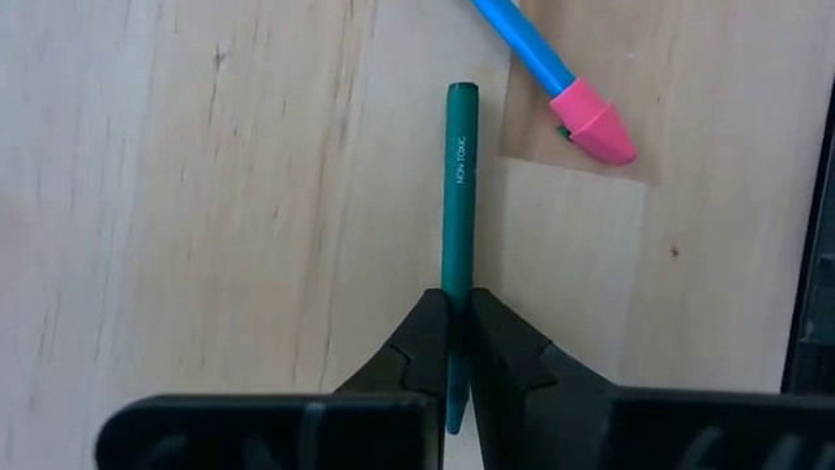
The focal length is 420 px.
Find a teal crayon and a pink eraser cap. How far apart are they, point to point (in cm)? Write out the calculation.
Teal crayon: at (462, 93), depth ≈ 9.6 cm
Pink eraser cap: at (590, 116), depth ≈ 9.8 cm
Difference in the image plane ≈ 3.0 cm
Depth difference = 9.8 - 9.6 = 0.2 cm
Distance = √(difference in the image plane² + depth difference²) = √(3.0² + 0.2²) = 3.0 cm
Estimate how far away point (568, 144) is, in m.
0.11
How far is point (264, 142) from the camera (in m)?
0.10
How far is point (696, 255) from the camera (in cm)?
11.1
